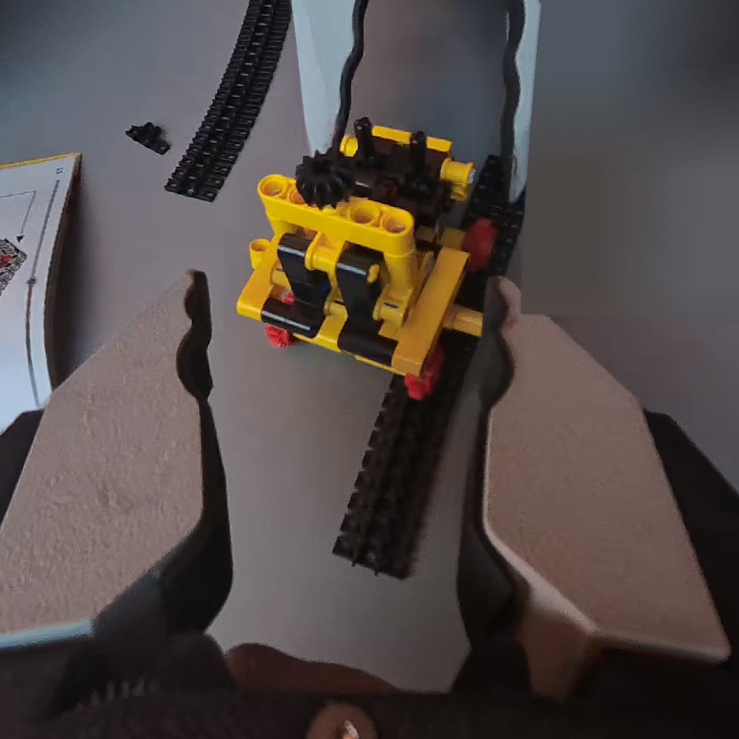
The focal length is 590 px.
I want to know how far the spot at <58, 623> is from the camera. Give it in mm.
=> 63 millimetres, roughly.
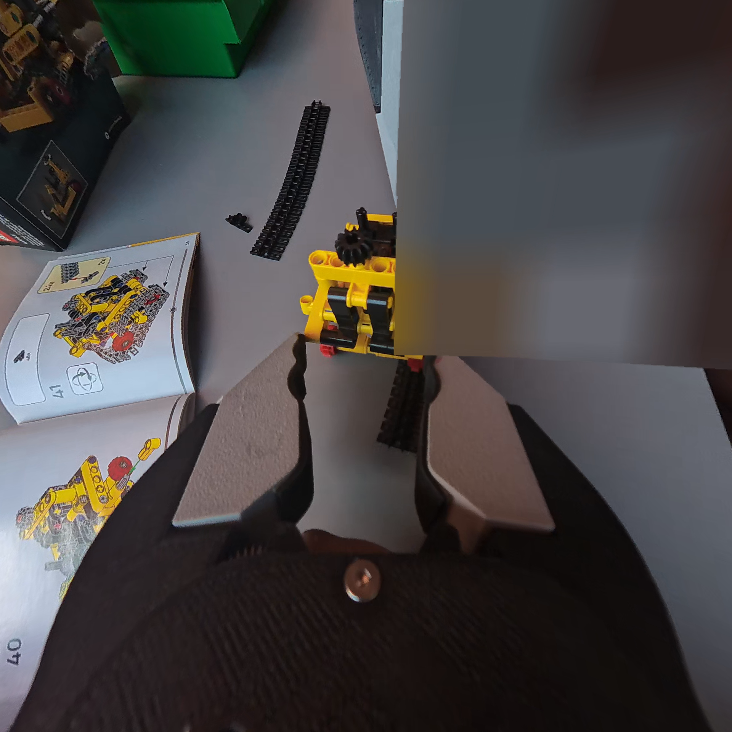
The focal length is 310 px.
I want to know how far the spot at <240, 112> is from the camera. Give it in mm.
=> 261 millimetres, roughly.
